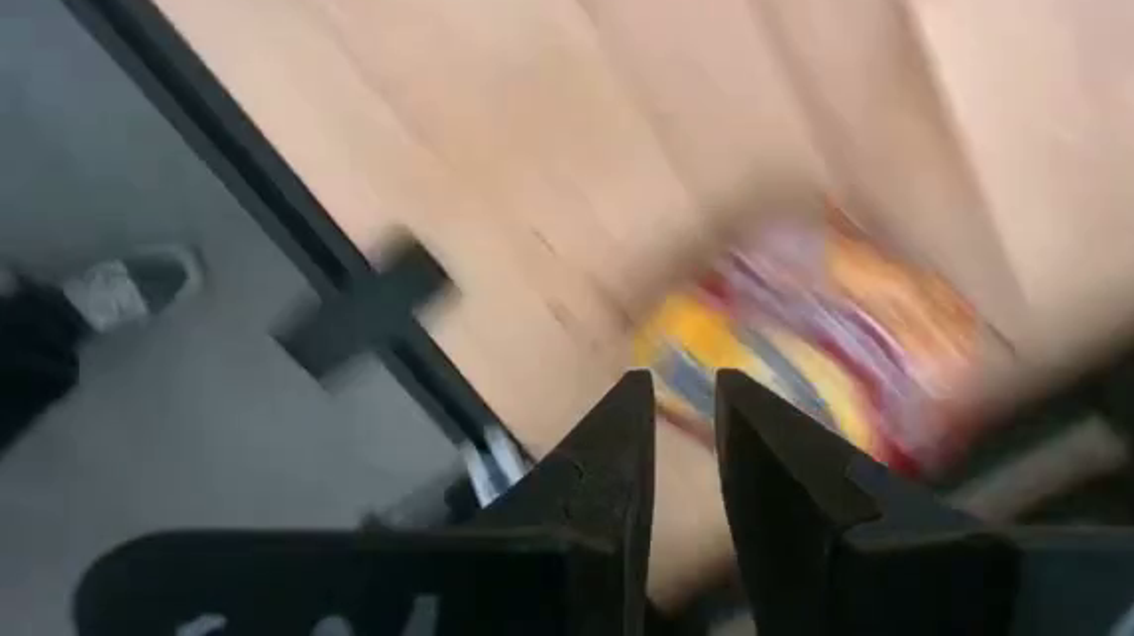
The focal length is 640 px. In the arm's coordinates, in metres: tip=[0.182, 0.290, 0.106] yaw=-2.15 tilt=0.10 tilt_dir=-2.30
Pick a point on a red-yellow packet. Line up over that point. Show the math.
Red-yellow packet: pixel (833, 337)
Spot straight below the gripper: (628, 213)
Offset right in the image: about 0.058 m
Offset up in the image: about -0.028 m
Image right, in the arm's axes = (cos(yaw), sin(yaw)) = (cos(-2.15), sin(-2.15)) = (-0.547, -0.837)
Image up, in the arm's axes = (-sin(yaw), cos(yaw)) = (0.837, -0.547)
Move = offset right * image right + offset up * image up = 0.058 * (-0.547, -0.837) + (-0.028) * (0.837, -0.547) = (-0.055, -0.033) m
Goal = tip + move = (0.182, 0.290) + (-0.055, -0.033) = (0.127, 0.257) m
Distance to move = sqrt((-0.055)^2 + (-0.033)^2) = 0.064 m
Already lined up (within 0.02 m)? 0.064 >= 0.02, so no
